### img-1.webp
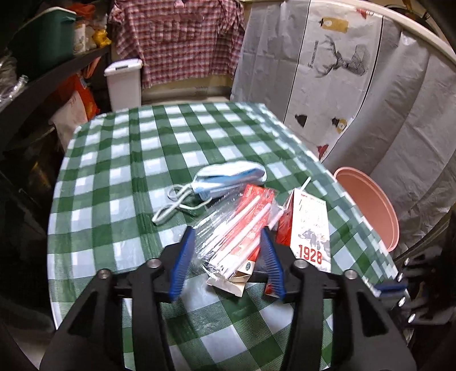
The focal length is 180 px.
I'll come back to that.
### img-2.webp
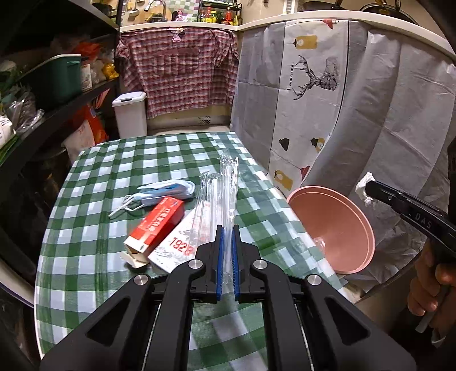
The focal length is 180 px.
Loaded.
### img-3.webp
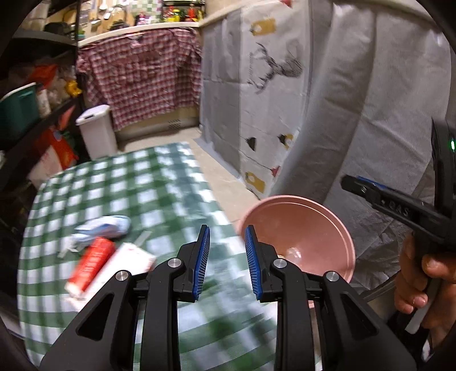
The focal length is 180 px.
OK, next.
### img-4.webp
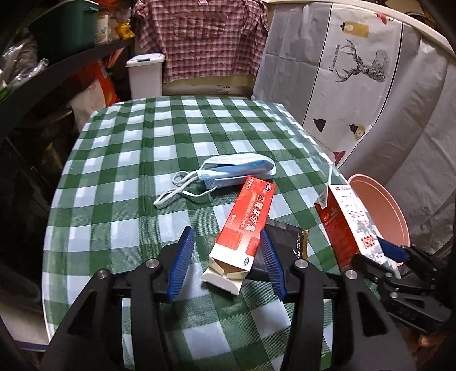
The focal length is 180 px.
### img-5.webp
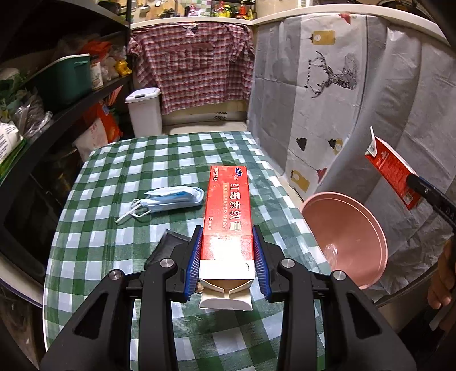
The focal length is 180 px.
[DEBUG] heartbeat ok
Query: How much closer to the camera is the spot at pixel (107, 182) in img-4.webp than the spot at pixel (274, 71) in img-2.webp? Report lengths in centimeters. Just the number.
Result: 47.3
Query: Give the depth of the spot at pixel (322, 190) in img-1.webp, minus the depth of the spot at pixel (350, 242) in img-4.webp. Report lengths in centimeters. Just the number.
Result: 10.9
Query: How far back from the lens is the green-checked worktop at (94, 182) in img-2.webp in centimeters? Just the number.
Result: 29.7
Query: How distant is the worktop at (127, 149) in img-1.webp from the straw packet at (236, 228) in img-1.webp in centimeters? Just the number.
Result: 21.5
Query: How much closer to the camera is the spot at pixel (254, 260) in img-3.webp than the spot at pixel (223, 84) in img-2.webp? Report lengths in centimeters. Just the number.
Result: 103.2
